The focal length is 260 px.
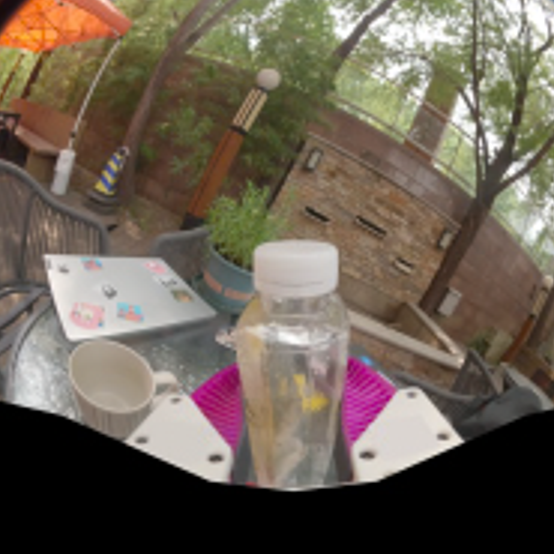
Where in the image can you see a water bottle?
(297, 363)

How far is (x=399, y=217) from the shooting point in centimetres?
332.4

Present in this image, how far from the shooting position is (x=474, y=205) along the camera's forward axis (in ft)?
10.131

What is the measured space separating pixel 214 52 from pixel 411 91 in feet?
9.373

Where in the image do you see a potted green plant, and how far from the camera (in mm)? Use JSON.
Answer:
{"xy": [238, 232], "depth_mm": 554}

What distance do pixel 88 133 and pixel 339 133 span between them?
3.705 metres

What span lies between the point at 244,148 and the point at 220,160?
52.6 centimetres

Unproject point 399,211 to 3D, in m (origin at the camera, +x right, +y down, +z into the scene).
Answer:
(1.717, -0.903, 3.301)

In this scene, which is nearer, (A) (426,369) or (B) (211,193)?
(A) (426,369)

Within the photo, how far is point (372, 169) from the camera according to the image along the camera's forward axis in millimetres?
3163

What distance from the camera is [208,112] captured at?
2.676 m

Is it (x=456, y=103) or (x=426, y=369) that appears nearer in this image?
(x=426, y=369)

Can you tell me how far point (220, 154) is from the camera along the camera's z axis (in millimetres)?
2393

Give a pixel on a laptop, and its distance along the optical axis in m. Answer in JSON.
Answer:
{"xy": [127, 294], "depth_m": 0.444}

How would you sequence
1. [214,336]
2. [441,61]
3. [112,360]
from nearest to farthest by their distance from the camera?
[112,360] < [214,336] < [441,61]

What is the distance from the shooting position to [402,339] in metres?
1.946

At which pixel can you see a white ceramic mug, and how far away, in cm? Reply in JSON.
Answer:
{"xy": [109, 378], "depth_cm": 23.9}

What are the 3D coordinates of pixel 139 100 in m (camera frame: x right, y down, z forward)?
(-1.889, -2.247, 2.475)

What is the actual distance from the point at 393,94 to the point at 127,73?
3874 millimetres

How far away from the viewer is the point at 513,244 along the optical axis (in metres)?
3.132

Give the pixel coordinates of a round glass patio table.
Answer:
(49, 369)

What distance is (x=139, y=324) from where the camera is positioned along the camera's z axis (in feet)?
1.291
